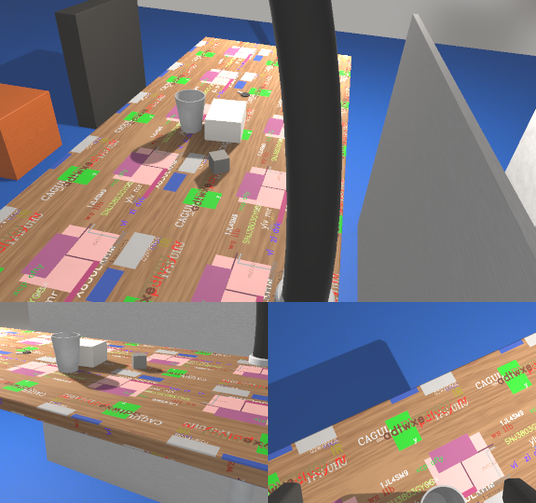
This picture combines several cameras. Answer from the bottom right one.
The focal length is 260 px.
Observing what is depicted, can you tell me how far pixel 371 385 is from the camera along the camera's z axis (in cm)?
148.9

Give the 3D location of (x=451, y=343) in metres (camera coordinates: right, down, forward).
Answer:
(0.303, -0.365, 1.598)

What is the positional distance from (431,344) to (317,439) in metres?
1.214

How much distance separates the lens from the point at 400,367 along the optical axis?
60.29 inches

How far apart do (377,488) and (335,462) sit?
95 mm

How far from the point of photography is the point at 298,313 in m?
1.605

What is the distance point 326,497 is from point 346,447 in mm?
97

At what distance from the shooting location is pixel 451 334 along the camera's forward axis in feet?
5.300

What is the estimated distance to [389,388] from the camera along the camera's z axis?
149.1 cm

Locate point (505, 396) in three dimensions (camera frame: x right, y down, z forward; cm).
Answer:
(21.9, -1.2, 55.0)

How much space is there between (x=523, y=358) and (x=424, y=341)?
1.055 meters

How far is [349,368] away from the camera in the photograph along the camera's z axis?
151.4cm

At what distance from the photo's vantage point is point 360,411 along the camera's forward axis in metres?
1.442

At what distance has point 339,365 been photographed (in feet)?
4.977

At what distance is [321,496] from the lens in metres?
0.475

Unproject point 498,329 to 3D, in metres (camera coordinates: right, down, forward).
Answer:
(0.612, -0.462, 1.644)
